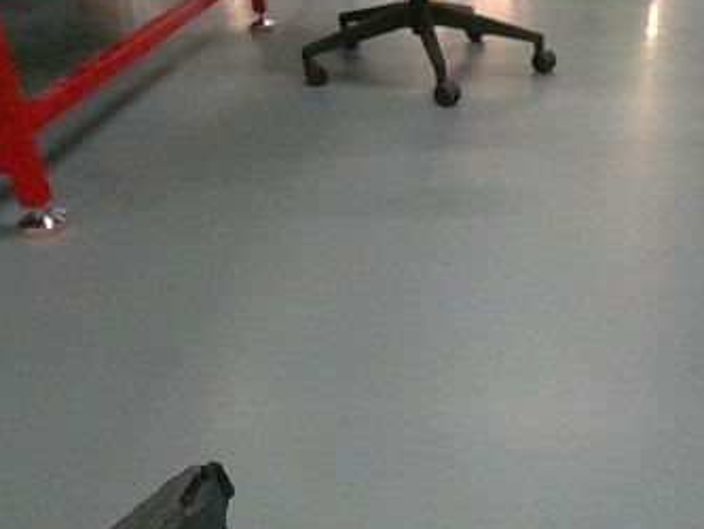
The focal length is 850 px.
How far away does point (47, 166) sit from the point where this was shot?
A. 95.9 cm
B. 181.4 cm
B
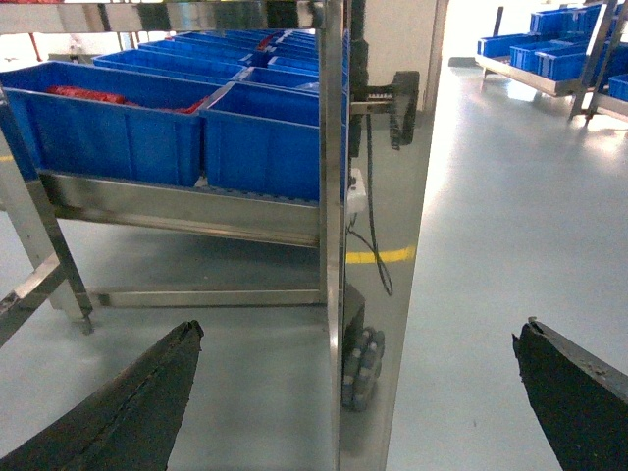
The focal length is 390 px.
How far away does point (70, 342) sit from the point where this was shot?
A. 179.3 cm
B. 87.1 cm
B
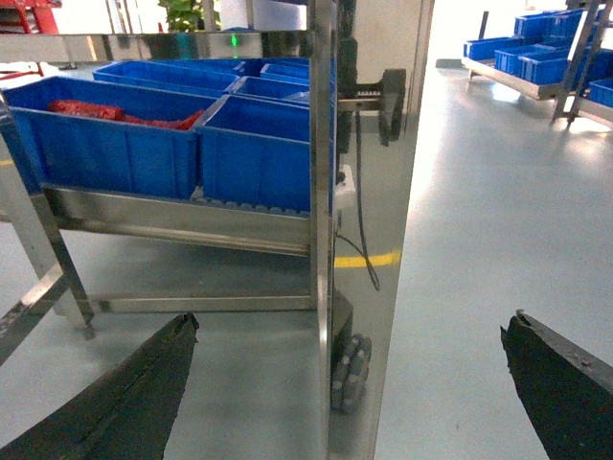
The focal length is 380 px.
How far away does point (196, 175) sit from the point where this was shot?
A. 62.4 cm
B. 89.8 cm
B
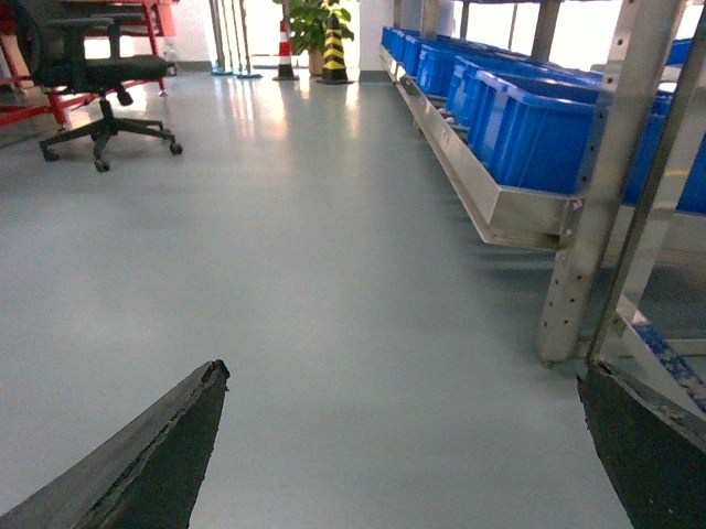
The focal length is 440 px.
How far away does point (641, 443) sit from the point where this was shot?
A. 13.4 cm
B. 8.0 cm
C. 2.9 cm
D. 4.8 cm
B
